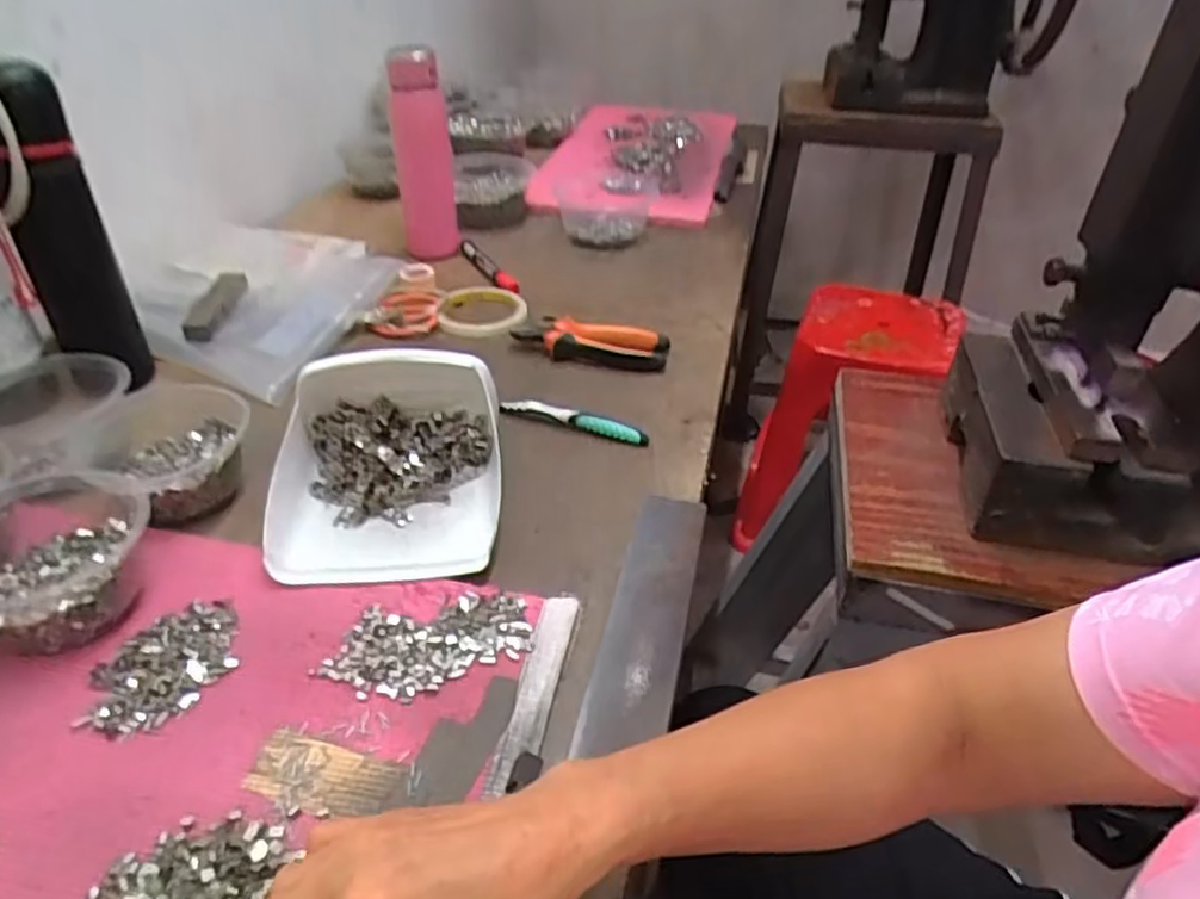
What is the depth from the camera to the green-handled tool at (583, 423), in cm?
66.4
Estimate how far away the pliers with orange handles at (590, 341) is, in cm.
76.4
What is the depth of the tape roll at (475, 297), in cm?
83.4
